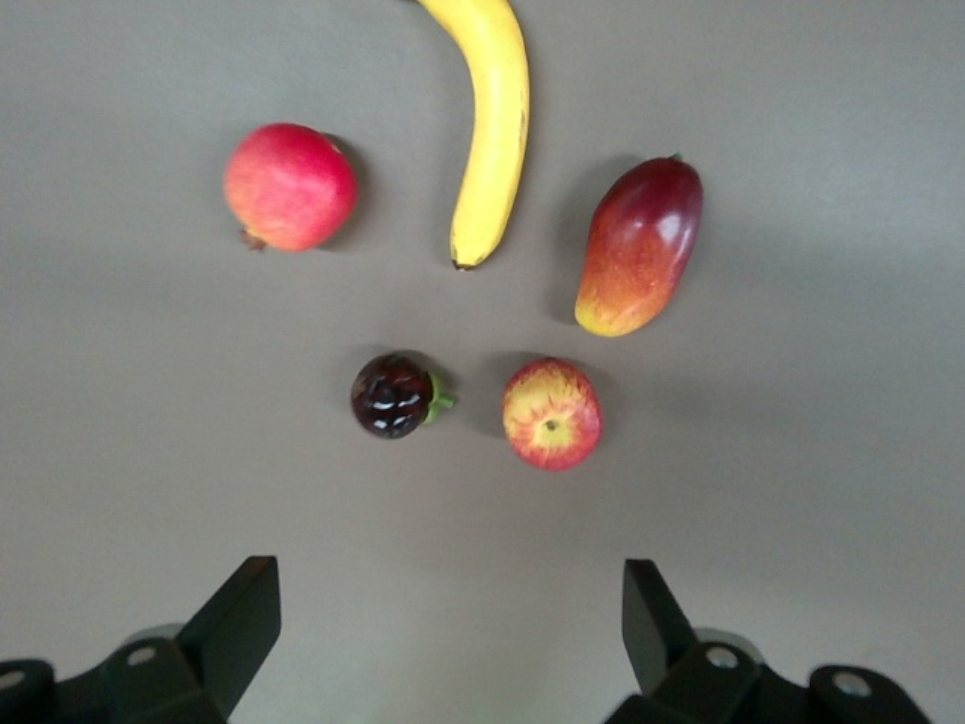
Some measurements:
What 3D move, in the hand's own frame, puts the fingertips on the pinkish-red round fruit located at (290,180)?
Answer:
The gripper should go 10.9 cm left, 15.9 cm up and 20.1 cm forward.
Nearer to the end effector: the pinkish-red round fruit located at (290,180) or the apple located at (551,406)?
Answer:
The apple sits closer.
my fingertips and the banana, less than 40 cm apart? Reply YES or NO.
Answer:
YES.
